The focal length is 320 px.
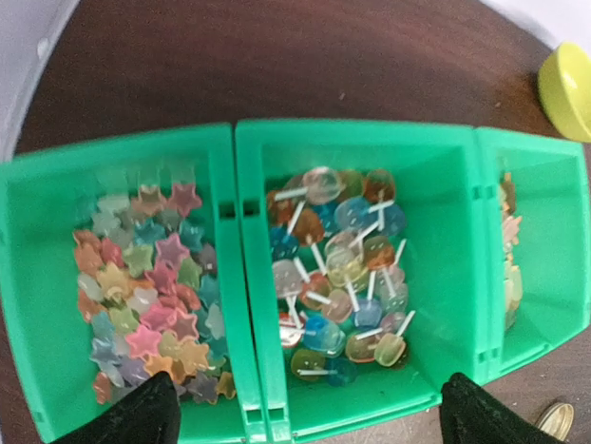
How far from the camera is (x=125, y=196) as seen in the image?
179 millimetres

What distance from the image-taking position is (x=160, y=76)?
0.20m

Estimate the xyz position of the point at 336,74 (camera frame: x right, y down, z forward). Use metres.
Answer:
(0.030, -0.108, 0.217)

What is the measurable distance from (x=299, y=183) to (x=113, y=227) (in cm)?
11.8

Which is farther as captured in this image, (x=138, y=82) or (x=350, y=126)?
(x=138, y=82)

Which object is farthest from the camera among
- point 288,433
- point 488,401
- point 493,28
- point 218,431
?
point 493,28

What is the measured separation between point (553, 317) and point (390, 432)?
0.546 ft

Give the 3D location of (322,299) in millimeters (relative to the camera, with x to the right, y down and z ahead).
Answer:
(17, 47, 193)

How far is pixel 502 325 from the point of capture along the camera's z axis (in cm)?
14.5

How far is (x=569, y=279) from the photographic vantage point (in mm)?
182

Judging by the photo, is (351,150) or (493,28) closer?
(351,150)

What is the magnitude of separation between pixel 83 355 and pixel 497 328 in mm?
247

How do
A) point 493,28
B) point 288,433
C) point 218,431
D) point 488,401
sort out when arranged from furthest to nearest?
point 493,28 → point 218,431 → point 288,433 → point 488,401

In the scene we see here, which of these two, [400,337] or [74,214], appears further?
[400,337]

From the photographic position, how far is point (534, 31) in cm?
27.1

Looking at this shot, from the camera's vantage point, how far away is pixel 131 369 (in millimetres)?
170

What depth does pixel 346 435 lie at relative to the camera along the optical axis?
0.21 m

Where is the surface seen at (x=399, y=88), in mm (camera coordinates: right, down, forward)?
(80, -104, 226)

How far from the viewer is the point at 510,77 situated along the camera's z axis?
0.825ft

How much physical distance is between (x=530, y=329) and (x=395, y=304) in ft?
0.47

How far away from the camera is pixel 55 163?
11.3 centimetres

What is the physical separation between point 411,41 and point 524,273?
22.4cm

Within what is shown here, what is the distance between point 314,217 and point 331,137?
0.225 ft
